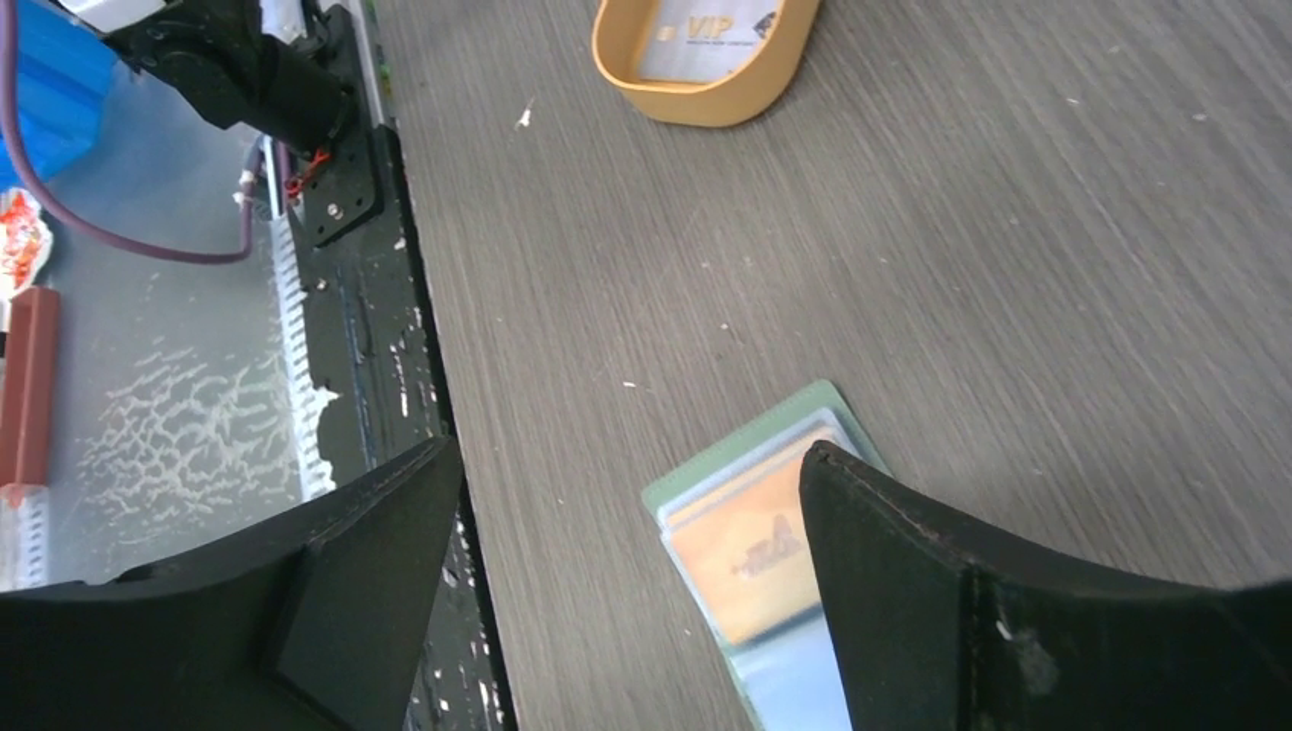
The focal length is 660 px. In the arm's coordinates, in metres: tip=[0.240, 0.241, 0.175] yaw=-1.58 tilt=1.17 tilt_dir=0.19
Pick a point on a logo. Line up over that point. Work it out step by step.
Logo: at (773, 549)
Where the gripper would land: (780, 494)
Offset right in the picture ≈ -0.006 m
Offset up in the picture ≈ -0.022 m
Picture right, in the arm's axes = (cos(yaw), sin(yaw)) = (cos(-1.58), sin(-1.58)) = (-0.009, -1.000)
Picture up, in the arm's axes = (-sin(yaw), cos(yaw)) = (1.000, -0.009)
Move = offset right * picture right + offset up * picture up = -0.006 * (-0.009, -1.000) + (-0.022) * (1.000, -0.009) = (-0.022, 0.006) m
Goal = tip + move = (0.240, 0.241) + (-0.022, 0.006) = (0.218, 0.247) m
Distance to move = sqrt((-0.022)^2 + 0.006^2) = 0.023 m
Lined up before moving (within 0.02 m)? 0.023 >= 0.02, so no
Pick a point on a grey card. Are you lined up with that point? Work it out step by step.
Grey card: at (706, 31)
Where the gripper would land: (780, 494)
Offset right in the picture ≈ -0.026 m
Offset up in the picture ≈ 0.245 m
Picture right, in the arm's axes = (cos(yaw), sin(yaw)) = (cos(-1.58), sin(-1.58)) = (-0.009, -1.000)
Picture up, in the arm's axes = (-sin(yaw), cos(yaw)) = (1.000, -0.009)
Move = offset right * picture right + offset up * picture up = -0.026 * (-0.009, -1.000) + 0.245 * (1.000, -0.009) = (0.245, 0.024) m
Goal = tip + move = (0.240, 0.241) + (0.245, 0.024) = (0.485, 0.265) m
Distance to move = sqrt(0.245^2 + 0.024^2) = 0.246 m
Lined up (within 0.02 m)? 0.246 >= 0.02, so no
